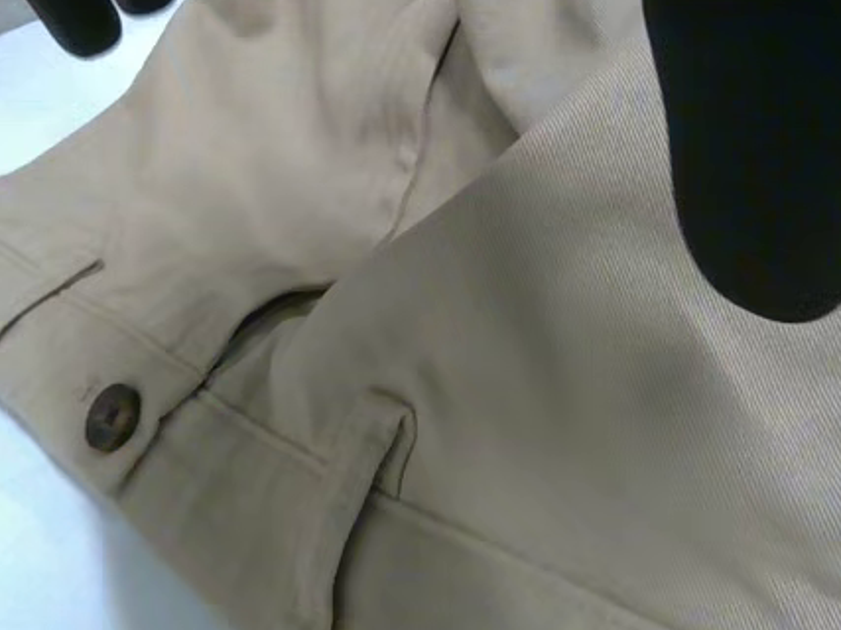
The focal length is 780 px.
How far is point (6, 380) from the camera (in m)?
0.255
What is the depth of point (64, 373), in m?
0.251
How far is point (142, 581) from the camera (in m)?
0.197
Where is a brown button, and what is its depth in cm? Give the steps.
Pixel: (113, 416)
Edge pixels: (96, 450), (128, 387)
Size in pixels = √((128 - 96)² + (450 - 387)²) = 71 px
Real size ≈ 2.1 cm
Distance from the camera = focal length × real size / size in pixels = 780 × 2.1 / 71 = 23.1 cm
